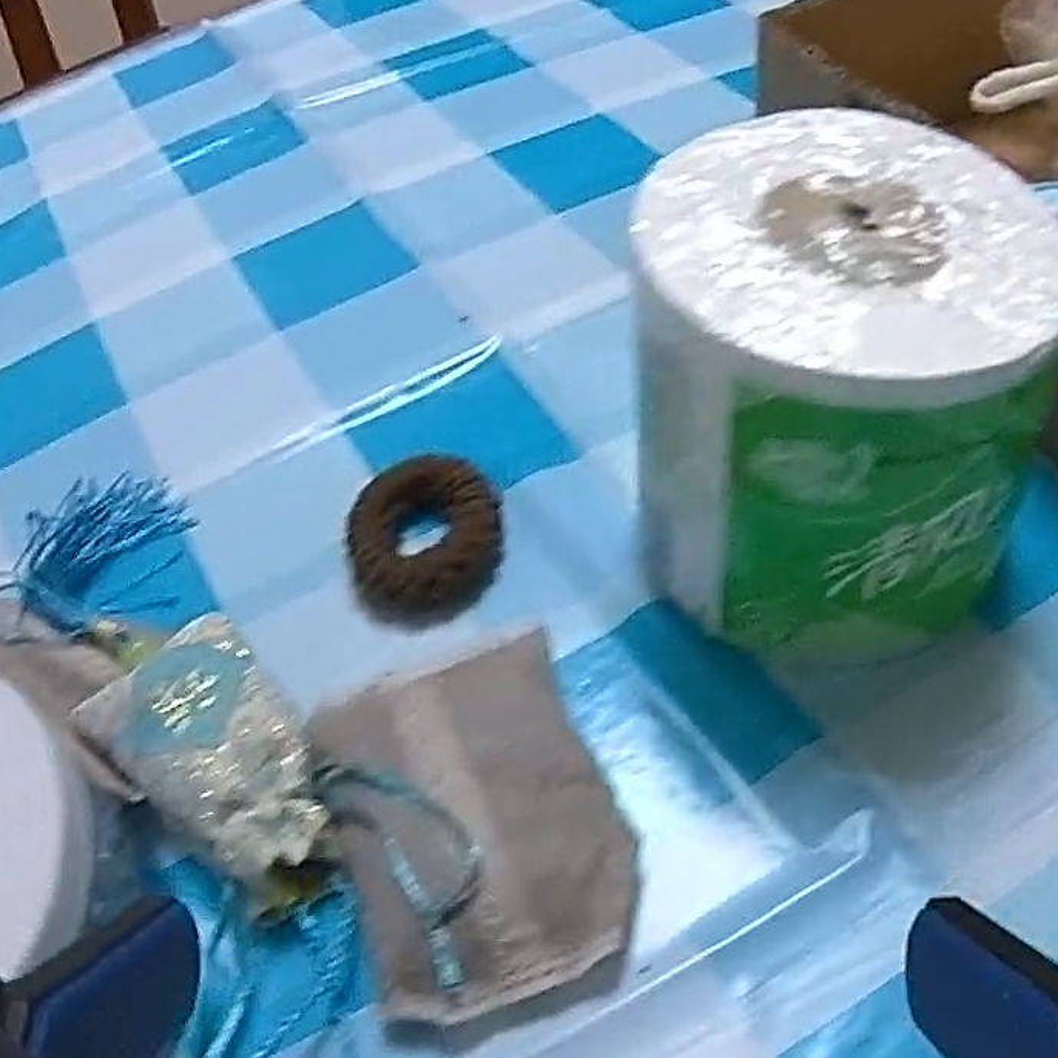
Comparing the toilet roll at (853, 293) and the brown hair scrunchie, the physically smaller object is the brown hair scrunchie.
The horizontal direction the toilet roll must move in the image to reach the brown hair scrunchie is left.
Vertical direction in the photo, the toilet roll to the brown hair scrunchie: down.
